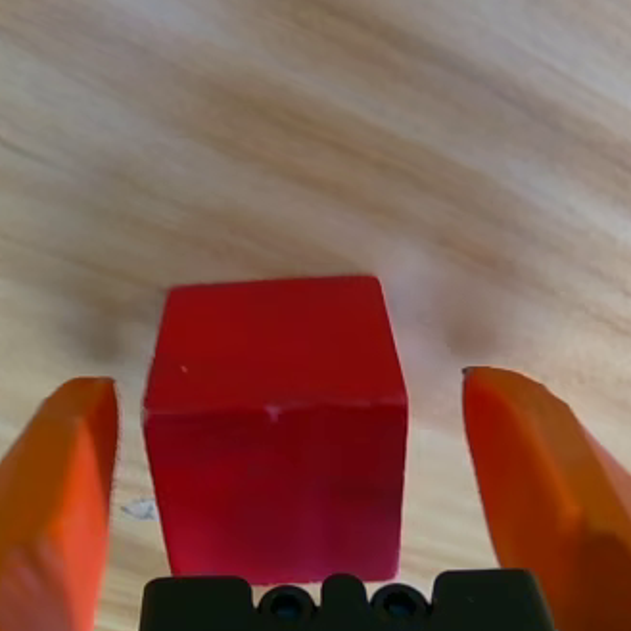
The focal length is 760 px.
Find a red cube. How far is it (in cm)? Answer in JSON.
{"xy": [275, 432], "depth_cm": 10.9}
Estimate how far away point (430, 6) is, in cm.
11.8
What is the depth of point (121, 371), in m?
0.157
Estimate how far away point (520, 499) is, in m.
0.116
